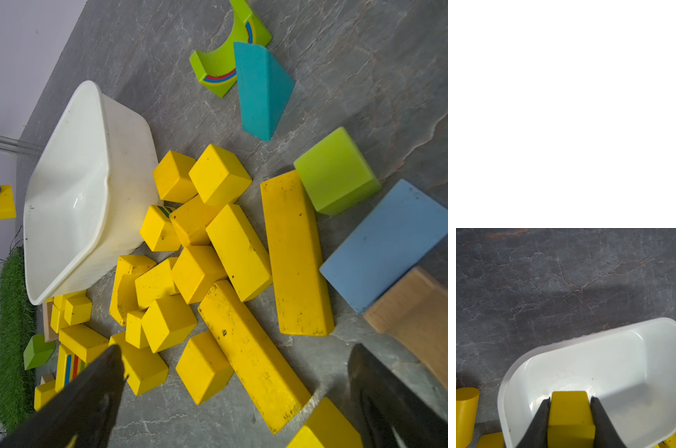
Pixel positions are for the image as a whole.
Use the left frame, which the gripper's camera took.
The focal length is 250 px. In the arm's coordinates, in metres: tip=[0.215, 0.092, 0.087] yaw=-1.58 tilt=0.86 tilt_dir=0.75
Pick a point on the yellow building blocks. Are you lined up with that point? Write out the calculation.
Yellow building blocks: at (240, 252)
Where the gripper would land if lowered vertically: (304, 324)
Gap right in the image ≈ -0.045 m
Gap up in the image ≈ 0.038 m
Image right, in the arm's axes = (cos(yaw), sin(yaw)) = (cos(-1.58), sin(-1.58)) = (-0.009, -1.000)
Image up, in the arm's axes = (-sin(yaw), cos(yaw)) = (1.000, -0.009)
Move = gap right · image right + gap up · image up = -0.045 · (-0.009, -1.000) + 0.038 · (1.000, -0.009) = (0.038, 0.045) m
New position = tip + move = (0.215, 0.092) + (0.038, 0.045) = (0.253, 0.137) m
Distance to move = √(0.038² + 0.045²) = 0.059 m
Lined up (within 0.02 m)? 0.059 ≥ 0.02, so no
